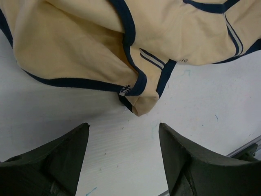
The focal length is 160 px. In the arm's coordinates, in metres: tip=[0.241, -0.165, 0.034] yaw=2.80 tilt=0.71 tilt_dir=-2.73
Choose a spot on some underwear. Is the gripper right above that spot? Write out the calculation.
Underwear: at (81, 45)
Where the gripper would land: (111, 114)
Error right in the image ≈ -0.031 m
Error up in the image ≈ 0.071 m
Image right, in the arm's axes = (cos(yaw), sin(yaw)) = (cos(2.80), sin(2.80)) = (-0.942, 0.335)
Image up, in the arm's axes = (-sin(yaw), cos(yaw)) = (-0.335, -0.942)
Move = error right × image right + error up × image up = -0.031 × (-0.942, 0.335) + 0.071 × (-0.335, -0.942) = (0.005, -0.077) m
New position = tip + move = (0.241, -0.165) + (0.005, -0.077) = (0.246, -0.242) m
Length of the move = √(0.005² + (-0.077)²) = 0.077 m
Lined up (within 0.02 m)? 0.077 ≥ 0.02, so no
